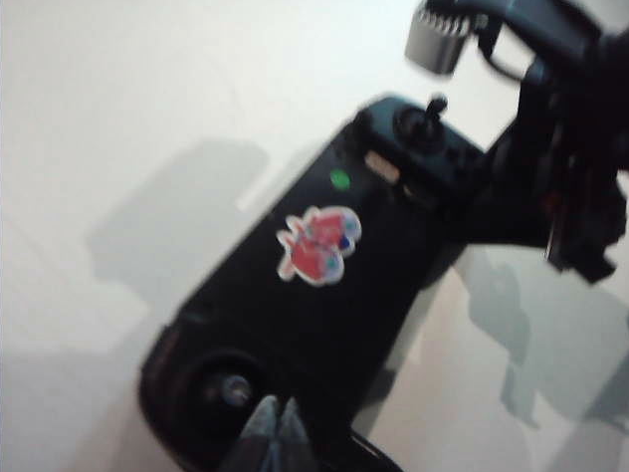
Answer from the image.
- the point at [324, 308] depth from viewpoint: 18.7 centimeters
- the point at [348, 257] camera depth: 20.4 centimeters
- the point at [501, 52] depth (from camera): 38.4 centimeters
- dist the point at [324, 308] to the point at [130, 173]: 10.9 centimeters
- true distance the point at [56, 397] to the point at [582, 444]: 27.2 centimeters
